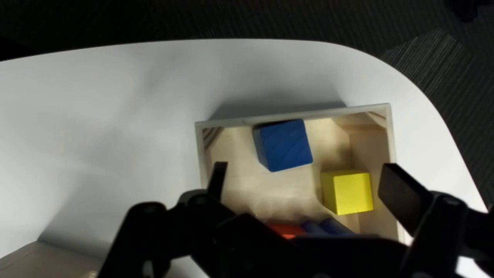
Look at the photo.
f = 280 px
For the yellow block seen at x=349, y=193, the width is 4.1 cm.
